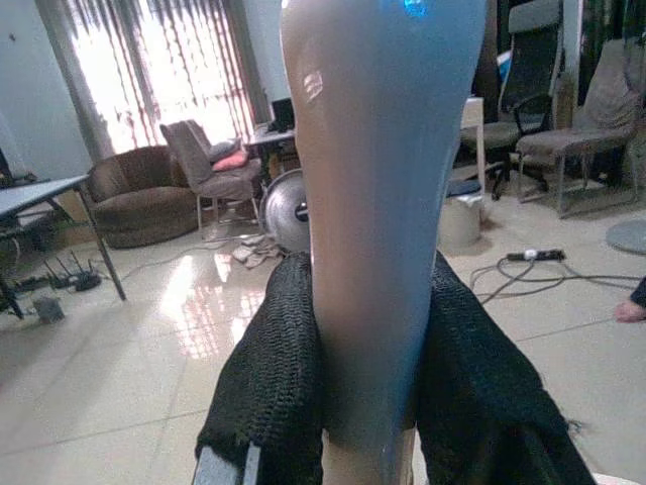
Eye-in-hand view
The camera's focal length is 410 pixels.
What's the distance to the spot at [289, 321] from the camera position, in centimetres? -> Somewhere near 6.8 centimetres.
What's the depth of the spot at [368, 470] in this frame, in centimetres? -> Close to 8.0 centimetres.
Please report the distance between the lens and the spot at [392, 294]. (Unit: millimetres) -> Roughly 62 millimetres.
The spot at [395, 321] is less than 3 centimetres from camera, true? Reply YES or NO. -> NO
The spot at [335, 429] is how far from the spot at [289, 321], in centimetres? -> My estimate is 2.3 centimetres.
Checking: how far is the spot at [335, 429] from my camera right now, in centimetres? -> 7.5 centimetres, roughly.
